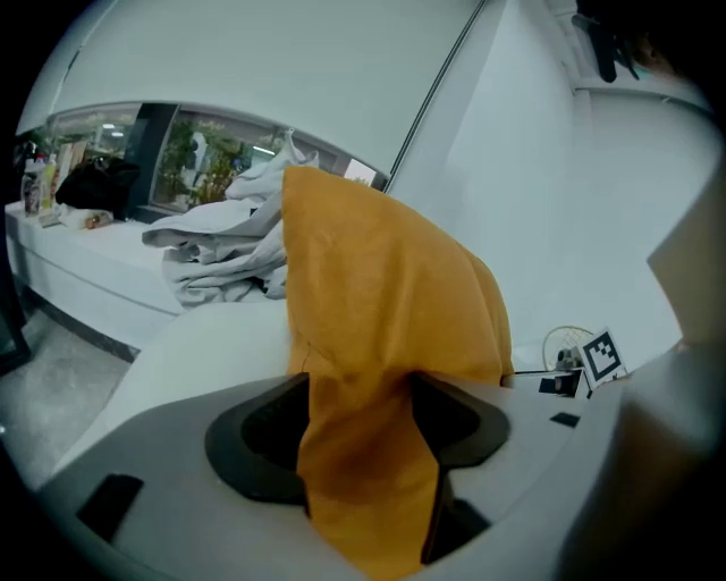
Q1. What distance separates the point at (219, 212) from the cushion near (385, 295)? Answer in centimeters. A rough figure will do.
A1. 33

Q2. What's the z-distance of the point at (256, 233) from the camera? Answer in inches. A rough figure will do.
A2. 10

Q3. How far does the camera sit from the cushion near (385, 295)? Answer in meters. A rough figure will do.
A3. 0.09

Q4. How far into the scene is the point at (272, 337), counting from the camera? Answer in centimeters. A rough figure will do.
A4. 19

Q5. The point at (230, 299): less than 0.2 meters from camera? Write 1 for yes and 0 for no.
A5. 0

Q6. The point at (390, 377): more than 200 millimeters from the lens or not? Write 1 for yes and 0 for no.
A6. 0

